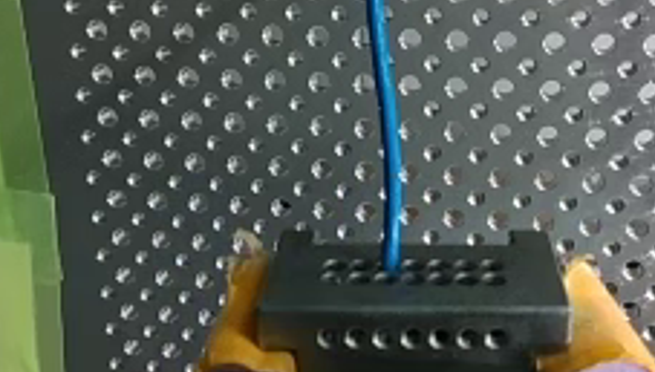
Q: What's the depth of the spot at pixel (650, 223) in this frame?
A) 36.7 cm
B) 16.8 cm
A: A)
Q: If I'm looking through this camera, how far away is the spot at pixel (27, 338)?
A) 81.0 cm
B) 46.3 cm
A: B)
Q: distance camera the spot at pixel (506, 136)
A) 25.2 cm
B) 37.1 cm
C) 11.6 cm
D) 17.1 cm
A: B)
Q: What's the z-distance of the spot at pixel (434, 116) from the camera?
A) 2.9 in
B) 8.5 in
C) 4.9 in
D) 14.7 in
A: D)
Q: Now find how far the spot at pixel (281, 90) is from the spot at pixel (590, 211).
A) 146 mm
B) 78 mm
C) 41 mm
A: A)
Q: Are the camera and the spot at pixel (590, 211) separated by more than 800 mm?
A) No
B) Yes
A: A)
